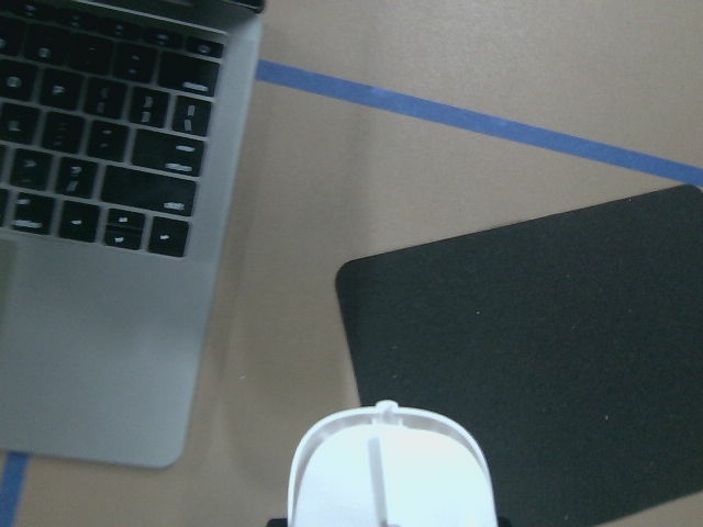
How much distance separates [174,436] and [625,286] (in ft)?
0.781

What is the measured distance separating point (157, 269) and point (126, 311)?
23mm

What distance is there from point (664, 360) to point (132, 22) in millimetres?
314

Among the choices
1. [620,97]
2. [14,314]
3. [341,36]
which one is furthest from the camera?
[620,97]

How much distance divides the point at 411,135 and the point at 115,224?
145 mm

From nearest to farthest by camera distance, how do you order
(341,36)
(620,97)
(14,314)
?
1. (14,314)
2. (341,36)
3. (620,97)

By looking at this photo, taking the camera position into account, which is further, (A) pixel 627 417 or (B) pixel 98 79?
(A) pixel 627 417

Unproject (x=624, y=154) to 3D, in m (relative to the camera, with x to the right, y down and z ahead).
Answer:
(0.145, -0.059, 0.270)

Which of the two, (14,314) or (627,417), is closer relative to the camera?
(14,314)

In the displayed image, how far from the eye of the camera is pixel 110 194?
228mm

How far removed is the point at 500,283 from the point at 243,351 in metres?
0.132

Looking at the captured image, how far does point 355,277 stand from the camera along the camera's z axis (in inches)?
9.80

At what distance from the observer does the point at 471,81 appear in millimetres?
258

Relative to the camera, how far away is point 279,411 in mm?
244

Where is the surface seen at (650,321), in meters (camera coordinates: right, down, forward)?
(0.159, 0.030, 0.271)

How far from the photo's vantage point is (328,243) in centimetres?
24.8

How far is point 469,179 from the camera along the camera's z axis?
258mm

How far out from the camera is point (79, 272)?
0.227m

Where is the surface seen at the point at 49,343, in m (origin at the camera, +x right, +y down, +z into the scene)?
(-0.133, 0.034, 0.225)

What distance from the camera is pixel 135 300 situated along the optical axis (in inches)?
9.05

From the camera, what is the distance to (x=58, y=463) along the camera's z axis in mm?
230

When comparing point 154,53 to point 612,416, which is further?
point 612,416

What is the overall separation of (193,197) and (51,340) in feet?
0.293
